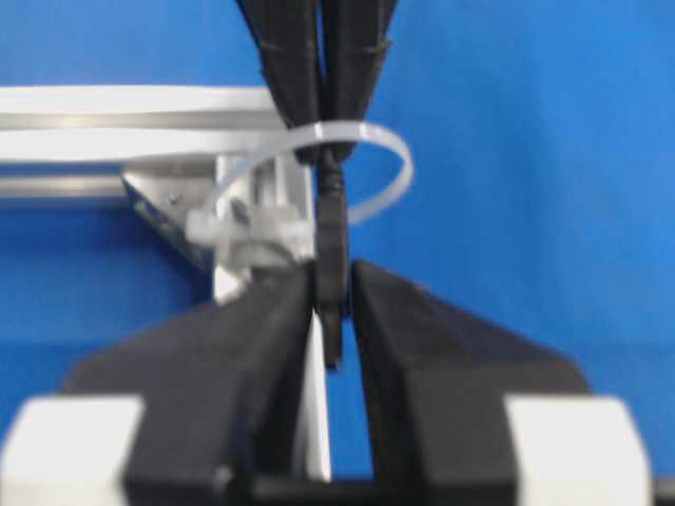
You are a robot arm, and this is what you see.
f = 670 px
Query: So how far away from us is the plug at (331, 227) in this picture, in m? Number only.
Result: 0.154
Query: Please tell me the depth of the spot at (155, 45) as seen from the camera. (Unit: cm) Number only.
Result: 26.6
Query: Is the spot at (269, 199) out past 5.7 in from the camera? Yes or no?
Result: yes
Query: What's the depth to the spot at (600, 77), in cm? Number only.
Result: 28.2
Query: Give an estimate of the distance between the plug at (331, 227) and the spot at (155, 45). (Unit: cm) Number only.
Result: 15.1
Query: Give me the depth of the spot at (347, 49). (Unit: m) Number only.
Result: 0.158
